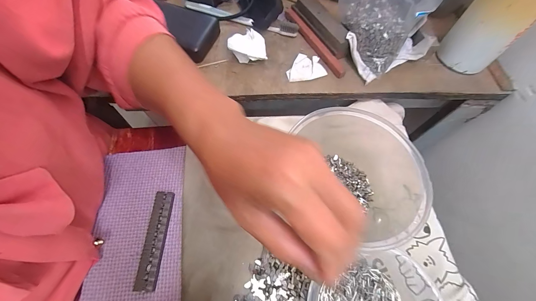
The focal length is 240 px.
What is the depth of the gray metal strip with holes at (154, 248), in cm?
24.9
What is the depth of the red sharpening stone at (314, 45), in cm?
34.9
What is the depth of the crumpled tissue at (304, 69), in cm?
32.8
